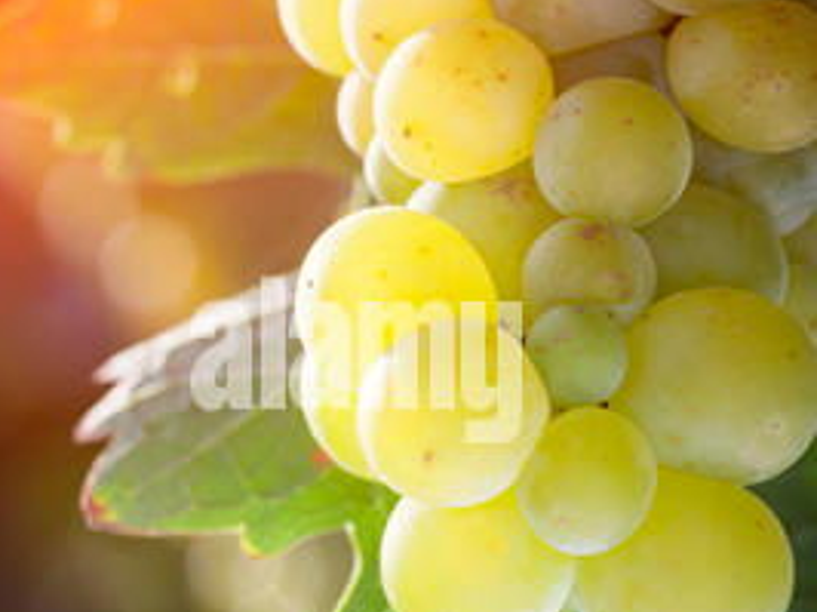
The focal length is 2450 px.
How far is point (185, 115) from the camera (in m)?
0.292
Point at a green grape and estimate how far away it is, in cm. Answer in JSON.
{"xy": [692, 582], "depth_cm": 19.3}
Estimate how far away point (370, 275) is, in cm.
19.8
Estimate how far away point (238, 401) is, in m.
0.247
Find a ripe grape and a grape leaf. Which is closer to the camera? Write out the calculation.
Ripe grape: pixel (471, 576), depth: about 19.6 cm
Grape leaf: pixel (167, 7), depth: about 29.1 cm
Compare the depths: 19.6 < 29.1
Answer: ripe grape
